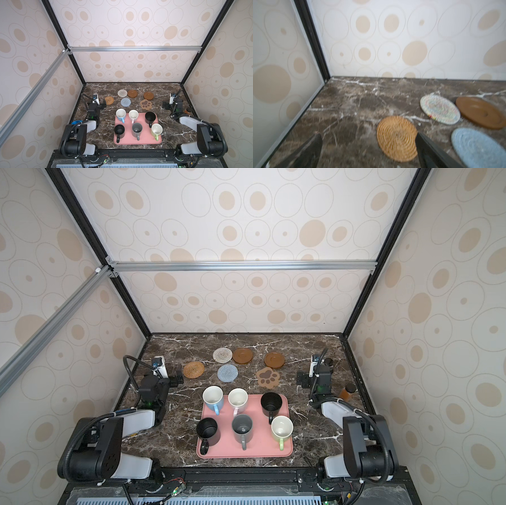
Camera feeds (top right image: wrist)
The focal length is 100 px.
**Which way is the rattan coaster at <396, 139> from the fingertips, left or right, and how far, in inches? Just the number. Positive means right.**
2.7

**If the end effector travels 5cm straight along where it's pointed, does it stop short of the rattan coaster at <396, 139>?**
yes

